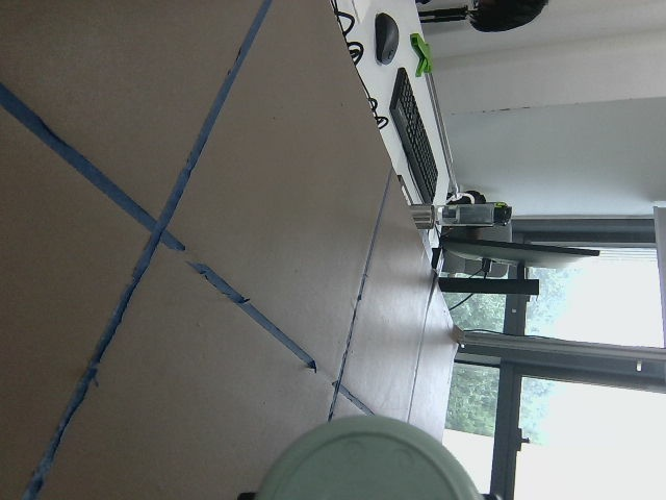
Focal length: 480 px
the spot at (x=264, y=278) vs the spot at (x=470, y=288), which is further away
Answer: spot at (x=470, y=288)
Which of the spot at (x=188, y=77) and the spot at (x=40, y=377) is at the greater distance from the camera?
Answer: spot at (x=188, y=77)
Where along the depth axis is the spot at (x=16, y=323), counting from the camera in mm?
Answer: 267
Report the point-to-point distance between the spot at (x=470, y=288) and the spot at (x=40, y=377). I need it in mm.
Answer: 1132
